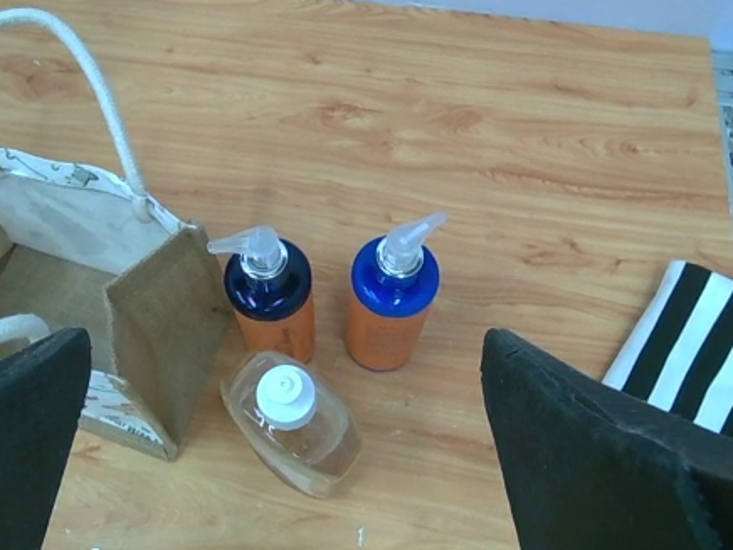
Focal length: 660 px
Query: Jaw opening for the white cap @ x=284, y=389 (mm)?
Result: Close to 30 mm.
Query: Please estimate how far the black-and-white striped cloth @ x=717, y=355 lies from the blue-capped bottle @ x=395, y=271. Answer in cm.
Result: About 29.1 cm.
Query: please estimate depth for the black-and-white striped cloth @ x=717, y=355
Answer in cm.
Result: Its depth is about 49.7 cm.
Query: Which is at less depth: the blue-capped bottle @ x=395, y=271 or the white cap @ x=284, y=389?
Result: Should be the white cap.
